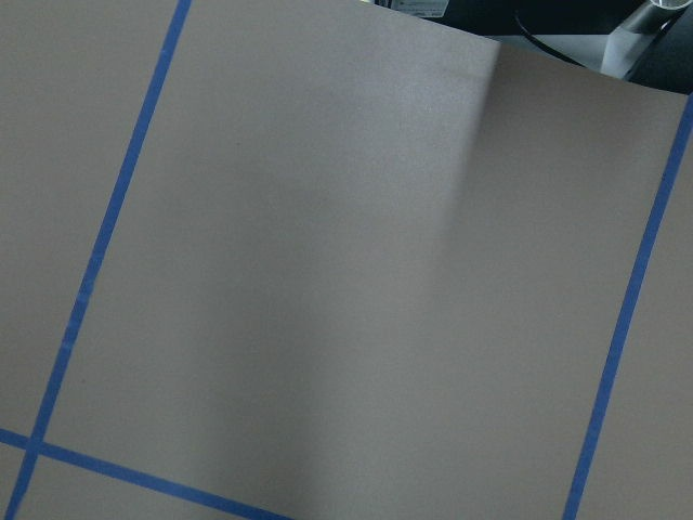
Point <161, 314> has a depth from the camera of 381 millimeters.
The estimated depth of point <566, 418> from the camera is 381 millimeters.
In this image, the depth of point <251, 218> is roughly 387 millimeters.
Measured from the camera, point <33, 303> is 380 millimeters away.
